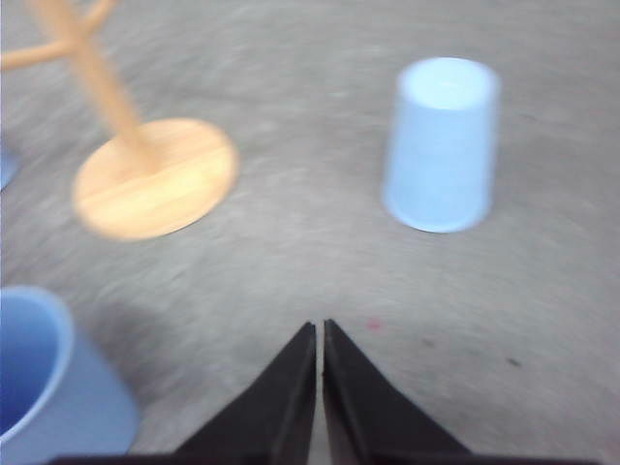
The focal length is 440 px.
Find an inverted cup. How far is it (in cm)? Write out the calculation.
Location: (443, 144)
Opposite edges: (432, 232), (451, 57)
Size in pixels = √((451 − 432)² + (232 − 57)²) = 176 px
Real size ≈ 12.8 cm
Distance = focal length × real size / size in pixels = 440 × 12.8 / 176 = 32.0 cm
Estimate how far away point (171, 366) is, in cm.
30.4
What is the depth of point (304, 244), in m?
0.357
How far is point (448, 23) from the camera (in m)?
0.539
